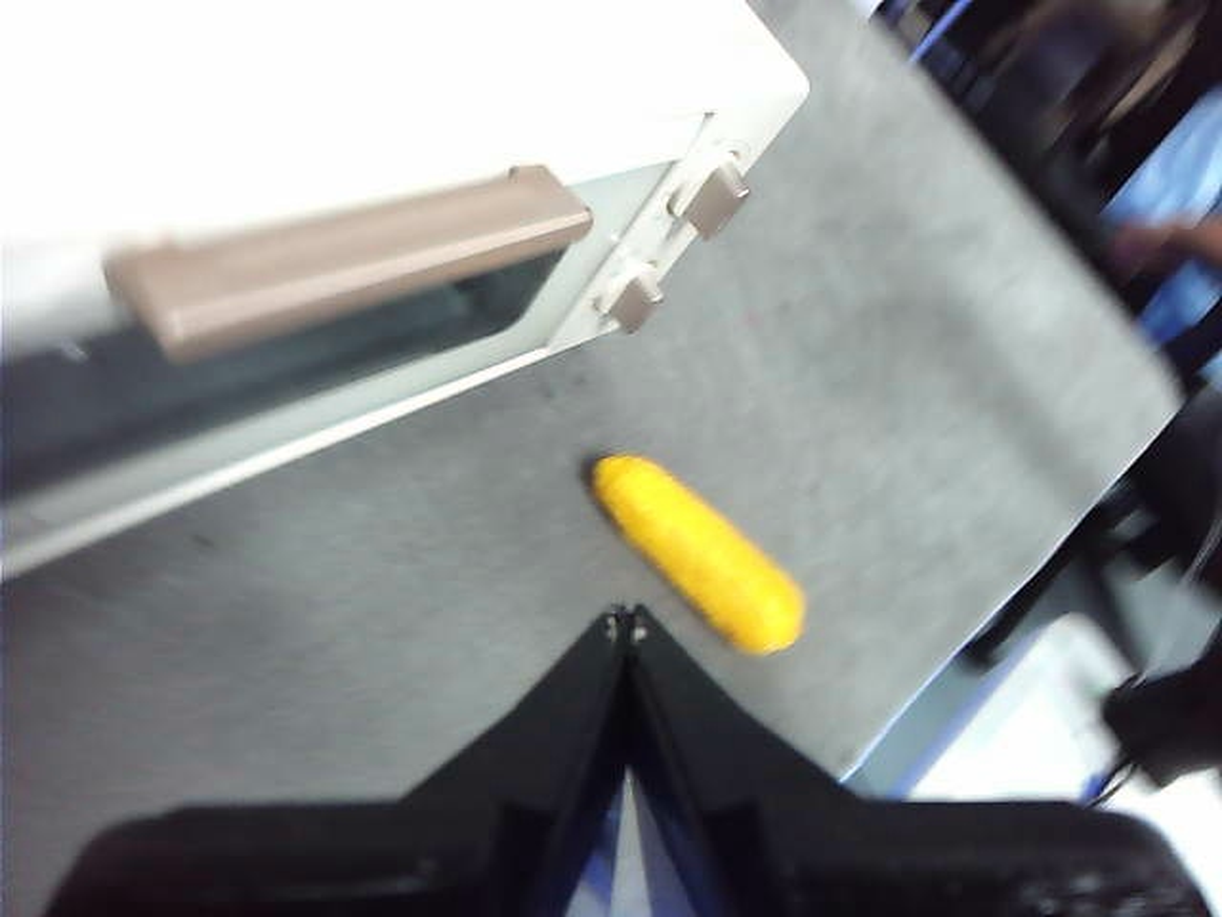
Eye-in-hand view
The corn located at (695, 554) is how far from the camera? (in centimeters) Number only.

44

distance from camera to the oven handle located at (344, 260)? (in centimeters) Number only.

22

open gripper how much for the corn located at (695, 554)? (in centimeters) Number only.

5

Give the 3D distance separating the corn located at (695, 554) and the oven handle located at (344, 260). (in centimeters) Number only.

27

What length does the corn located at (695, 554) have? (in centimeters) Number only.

14

